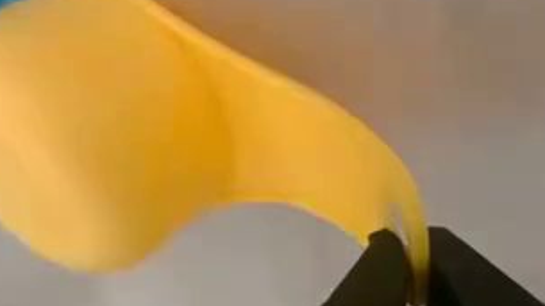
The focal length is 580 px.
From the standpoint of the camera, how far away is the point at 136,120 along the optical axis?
0.133 meters

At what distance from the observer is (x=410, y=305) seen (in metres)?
0.089

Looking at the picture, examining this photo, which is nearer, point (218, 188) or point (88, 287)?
point (218, 188)

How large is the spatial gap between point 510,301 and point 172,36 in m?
0.100

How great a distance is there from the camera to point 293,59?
147 mm

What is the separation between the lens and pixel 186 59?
142 mm

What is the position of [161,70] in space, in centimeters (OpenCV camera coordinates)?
(-2.5, -1.9, 13.8)

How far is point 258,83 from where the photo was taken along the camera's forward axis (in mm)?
138

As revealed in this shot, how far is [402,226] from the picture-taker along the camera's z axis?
0.354ft

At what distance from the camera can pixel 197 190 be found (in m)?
0.147

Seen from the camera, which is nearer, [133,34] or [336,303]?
[336,303]

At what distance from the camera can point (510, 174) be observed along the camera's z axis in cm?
13.7

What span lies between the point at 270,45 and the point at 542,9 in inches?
2.57

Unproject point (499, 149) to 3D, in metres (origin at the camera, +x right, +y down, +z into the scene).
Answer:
(0.055, -0.001, 0.136)

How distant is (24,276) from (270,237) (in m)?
0.106

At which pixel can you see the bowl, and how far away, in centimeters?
(77, 161), 12.7 centimeters

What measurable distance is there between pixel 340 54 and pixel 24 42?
0.070 metres

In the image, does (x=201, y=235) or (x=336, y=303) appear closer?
(x=336, y=303)
